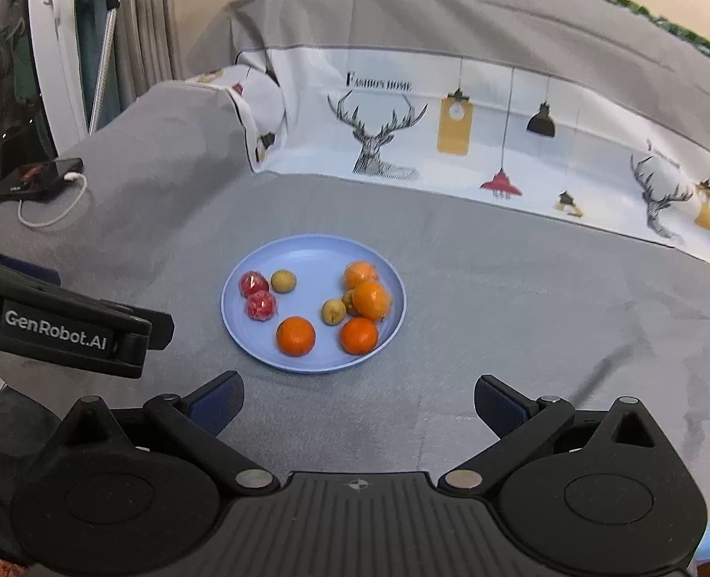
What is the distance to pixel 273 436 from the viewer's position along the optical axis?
29.3 centimetres

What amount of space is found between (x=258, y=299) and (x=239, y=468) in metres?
0.328

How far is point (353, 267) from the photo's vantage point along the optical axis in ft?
1.319

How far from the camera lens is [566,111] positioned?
1.748 feet

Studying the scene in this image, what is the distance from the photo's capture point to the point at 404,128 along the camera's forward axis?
64.9 cm

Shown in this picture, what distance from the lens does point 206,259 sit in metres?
0.452

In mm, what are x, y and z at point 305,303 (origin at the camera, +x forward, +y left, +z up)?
(402, 56, -17)

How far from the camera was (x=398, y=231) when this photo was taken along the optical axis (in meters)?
0.514

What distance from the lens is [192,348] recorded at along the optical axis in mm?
351

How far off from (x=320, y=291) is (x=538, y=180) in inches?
19.44

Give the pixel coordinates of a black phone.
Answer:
[38, 176]

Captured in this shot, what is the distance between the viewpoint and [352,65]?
0.609 metres

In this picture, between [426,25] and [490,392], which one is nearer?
[490,392]

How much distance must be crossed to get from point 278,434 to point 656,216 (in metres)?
0.824

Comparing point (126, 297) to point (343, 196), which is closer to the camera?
point (126, 297)

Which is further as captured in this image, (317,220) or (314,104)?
(314,104)

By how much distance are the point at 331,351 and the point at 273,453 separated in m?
0.120

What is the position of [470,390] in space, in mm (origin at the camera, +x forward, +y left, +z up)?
(330, -114, -101)

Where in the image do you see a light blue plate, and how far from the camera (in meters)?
(311, 250), 0.455 meters
